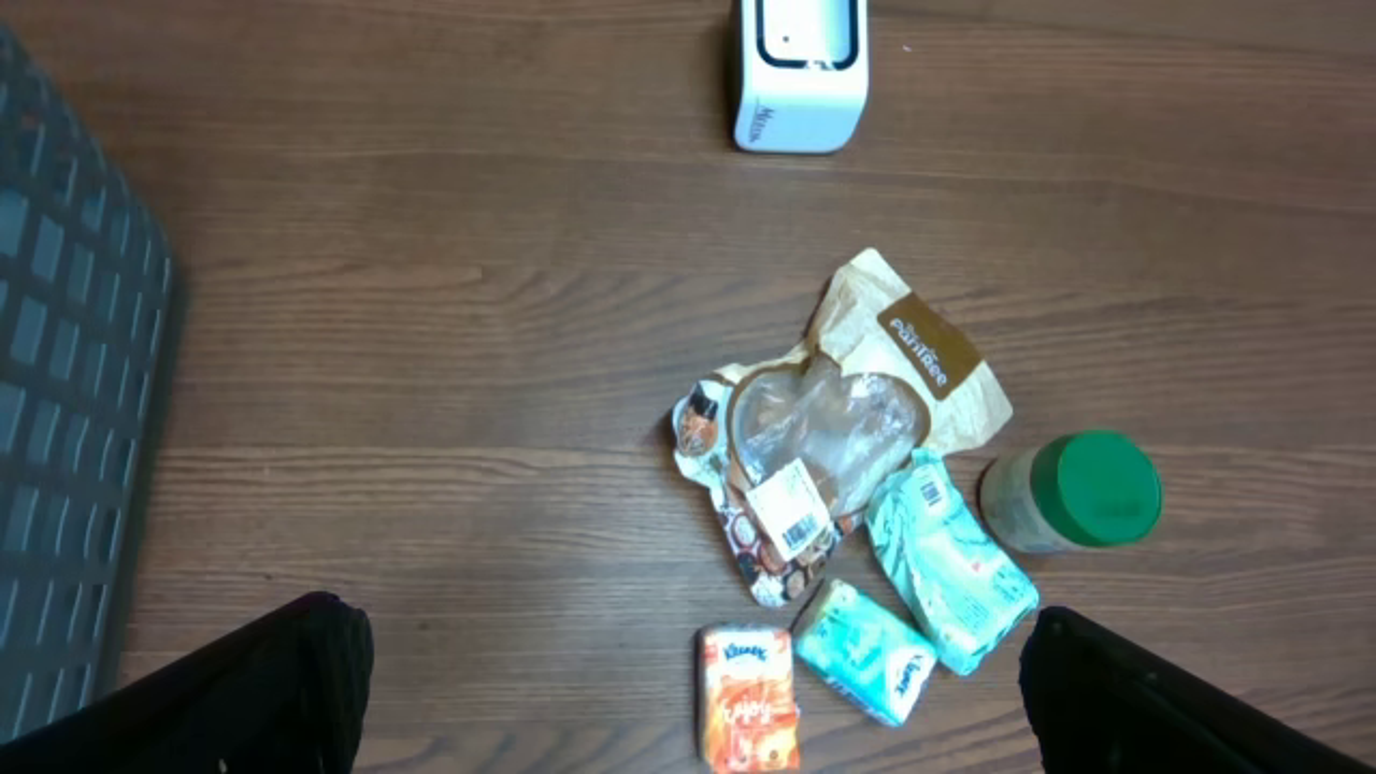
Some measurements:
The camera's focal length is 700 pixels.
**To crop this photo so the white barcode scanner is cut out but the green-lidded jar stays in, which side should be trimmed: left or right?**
left

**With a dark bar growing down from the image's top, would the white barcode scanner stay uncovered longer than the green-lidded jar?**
no

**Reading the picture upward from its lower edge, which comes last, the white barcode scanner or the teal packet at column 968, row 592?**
the white barcode scanner

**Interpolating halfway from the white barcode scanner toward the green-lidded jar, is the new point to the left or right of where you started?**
right

